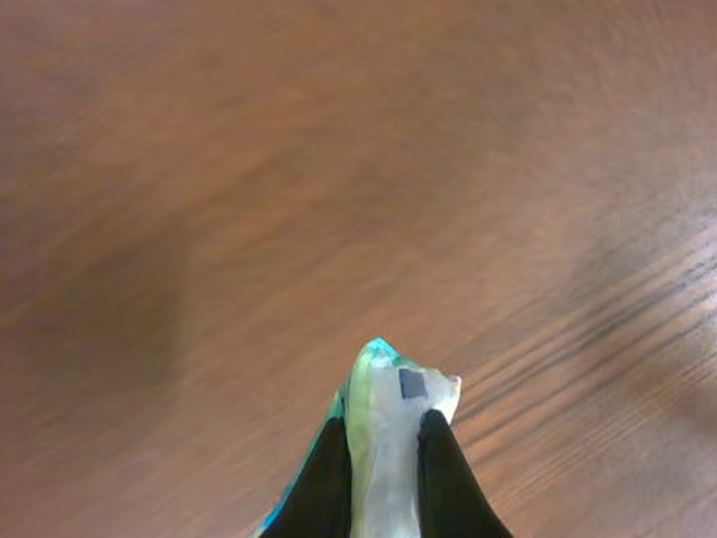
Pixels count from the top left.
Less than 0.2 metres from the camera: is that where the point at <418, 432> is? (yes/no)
Yes.
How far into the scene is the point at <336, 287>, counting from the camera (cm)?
Approx. 21.6 centimetres.
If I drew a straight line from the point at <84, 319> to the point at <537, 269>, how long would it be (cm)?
Approx. 20.1 centimetres.
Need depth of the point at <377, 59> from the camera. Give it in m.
Approx. 0.212 metres.
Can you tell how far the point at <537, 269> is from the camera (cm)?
Approx. 21.2 centimetres.
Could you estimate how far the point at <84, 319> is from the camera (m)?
Approx. 0.221 metres.
